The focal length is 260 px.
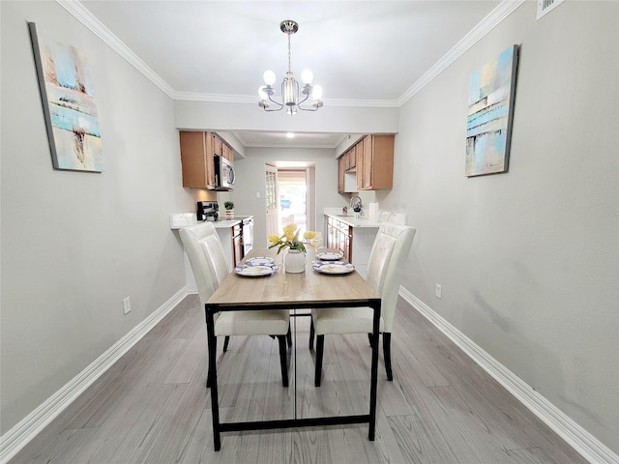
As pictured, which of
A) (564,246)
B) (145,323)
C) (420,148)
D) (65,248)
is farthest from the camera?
(420,148)

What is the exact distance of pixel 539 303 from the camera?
143cm

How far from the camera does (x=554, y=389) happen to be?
1.35 meters

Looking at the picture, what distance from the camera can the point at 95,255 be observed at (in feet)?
5.79

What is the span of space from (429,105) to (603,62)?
59.5 inches

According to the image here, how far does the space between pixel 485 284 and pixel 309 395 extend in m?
1.43

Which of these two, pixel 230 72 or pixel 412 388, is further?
pixel 230 72

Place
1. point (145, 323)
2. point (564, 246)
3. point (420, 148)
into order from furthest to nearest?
point (420, 148), point (145, 323), point (564, 246)

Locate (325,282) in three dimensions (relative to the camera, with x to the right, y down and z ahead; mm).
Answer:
(89, 283, 1434)

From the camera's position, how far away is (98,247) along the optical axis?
179 centimetres

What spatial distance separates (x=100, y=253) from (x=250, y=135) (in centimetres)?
362

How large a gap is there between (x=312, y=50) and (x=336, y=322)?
2120mm

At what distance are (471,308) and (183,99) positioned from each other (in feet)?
11.8

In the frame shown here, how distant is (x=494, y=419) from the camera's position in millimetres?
1404

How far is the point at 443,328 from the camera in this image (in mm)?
2330

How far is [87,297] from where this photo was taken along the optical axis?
170 cm

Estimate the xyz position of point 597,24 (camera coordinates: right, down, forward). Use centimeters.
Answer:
(128, -93, 115)

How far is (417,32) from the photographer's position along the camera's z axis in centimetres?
190

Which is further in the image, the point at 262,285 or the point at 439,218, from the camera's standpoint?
the point at 439,218

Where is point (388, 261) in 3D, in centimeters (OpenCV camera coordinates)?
(50, 19, 163)

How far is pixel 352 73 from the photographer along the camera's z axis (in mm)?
2508

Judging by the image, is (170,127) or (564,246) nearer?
(564,246)

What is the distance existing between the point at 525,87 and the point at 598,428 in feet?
5.77
